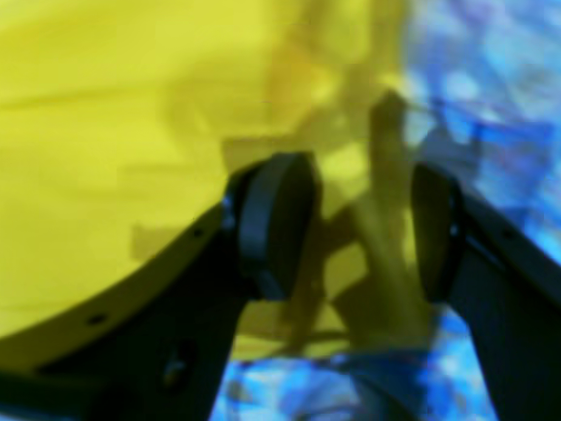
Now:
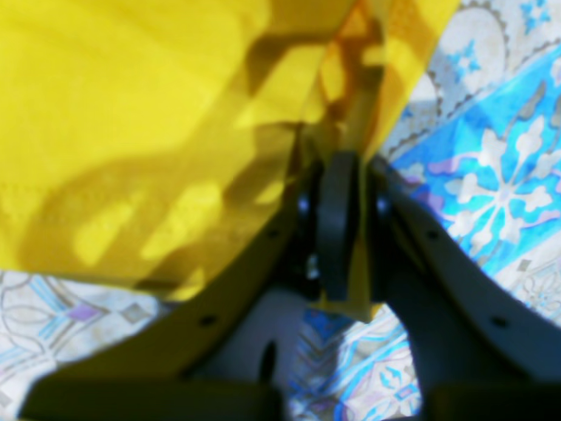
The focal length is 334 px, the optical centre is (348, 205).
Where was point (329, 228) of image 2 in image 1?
moved
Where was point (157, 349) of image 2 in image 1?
on the gripper
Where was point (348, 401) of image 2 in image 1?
out of view
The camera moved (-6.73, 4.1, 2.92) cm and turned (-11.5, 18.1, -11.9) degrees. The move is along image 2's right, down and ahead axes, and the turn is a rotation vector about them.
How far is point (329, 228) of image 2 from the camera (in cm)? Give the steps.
Match in image 1: it moved, so can't triangulate
Depth by eye ≈ 8.4 cm
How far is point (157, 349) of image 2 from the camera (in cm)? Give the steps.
Match in image 1: it moves with the camera, so can't triangulate
Depth by eye ≈ 5.3 cm
